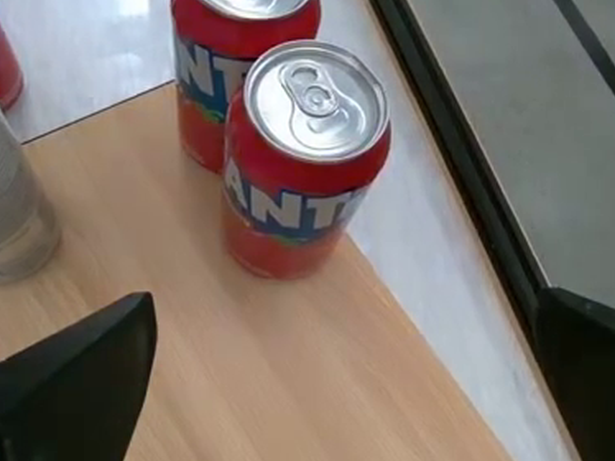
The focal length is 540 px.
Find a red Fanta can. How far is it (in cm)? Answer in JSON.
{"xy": [306, 130], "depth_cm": 19.5}
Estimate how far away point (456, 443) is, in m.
0.281
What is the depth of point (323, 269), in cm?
31.1
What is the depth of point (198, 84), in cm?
24.5
